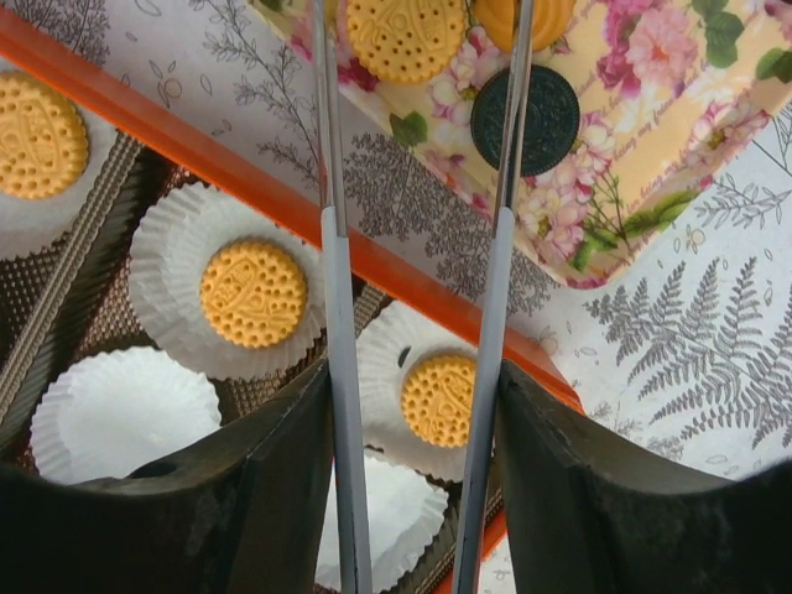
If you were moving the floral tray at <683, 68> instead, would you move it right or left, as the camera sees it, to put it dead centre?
left
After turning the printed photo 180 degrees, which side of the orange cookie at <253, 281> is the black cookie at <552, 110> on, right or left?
left
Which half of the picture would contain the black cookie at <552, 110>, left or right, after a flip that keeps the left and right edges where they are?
right
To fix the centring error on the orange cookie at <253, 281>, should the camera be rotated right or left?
left
